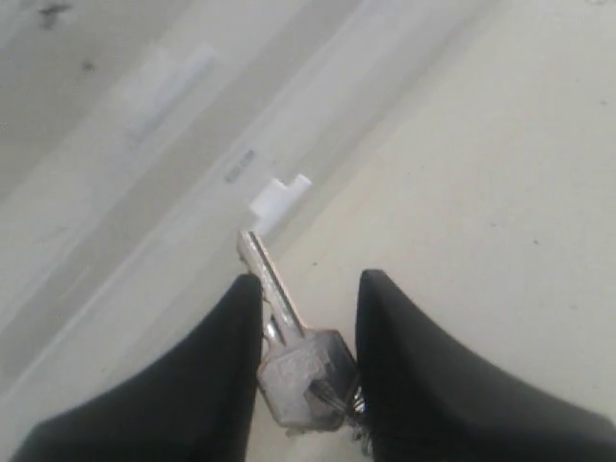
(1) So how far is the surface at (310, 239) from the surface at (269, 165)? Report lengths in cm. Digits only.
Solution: 4.2
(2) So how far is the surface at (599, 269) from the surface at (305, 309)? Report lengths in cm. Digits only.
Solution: 10.9
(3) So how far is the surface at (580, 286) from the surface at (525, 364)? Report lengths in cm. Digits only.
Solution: 3.4
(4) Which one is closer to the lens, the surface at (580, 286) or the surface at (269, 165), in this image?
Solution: surface at (580, 286)
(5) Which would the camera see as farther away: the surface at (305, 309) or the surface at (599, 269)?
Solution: surface at (305, 309)
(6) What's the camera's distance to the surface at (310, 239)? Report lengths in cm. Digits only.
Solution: 20.4
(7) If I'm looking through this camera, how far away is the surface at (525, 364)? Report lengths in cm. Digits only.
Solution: 16.6
